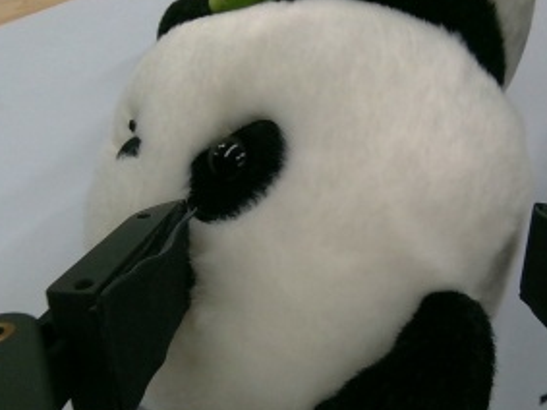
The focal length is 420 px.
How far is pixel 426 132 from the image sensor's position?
100 millimetres

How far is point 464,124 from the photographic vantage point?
10.0 centimetres

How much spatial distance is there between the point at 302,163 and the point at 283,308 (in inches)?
1.47

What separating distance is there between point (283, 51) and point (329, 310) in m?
0.068

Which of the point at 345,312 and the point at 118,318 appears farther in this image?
the point at 345,312

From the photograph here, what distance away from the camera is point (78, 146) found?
235mm

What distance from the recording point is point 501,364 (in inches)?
6.58

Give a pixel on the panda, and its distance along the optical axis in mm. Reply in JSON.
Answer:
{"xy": [337, 194], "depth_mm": 104}

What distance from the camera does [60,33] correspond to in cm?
30.1

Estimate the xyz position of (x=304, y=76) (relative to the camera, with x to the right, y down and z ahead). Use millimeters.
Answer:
(8, -34, 109)

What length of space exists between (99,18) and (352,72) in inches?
10.78

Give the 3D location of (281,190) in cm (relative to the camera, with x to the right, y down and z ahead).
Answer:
(0.2, -0.4, 11.0)

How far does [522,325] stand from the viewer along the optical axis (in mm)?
178

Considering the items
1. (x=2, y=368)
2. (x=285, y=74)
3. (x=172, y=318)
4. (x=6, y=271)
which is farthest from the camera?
(x=6, y=271)

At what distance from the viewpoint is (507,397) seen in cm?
15.9

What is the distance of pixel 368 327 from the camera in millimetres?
101

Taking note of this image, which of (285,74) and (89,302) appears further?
(285,74)

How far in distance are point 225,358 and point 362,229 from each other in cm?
5.0
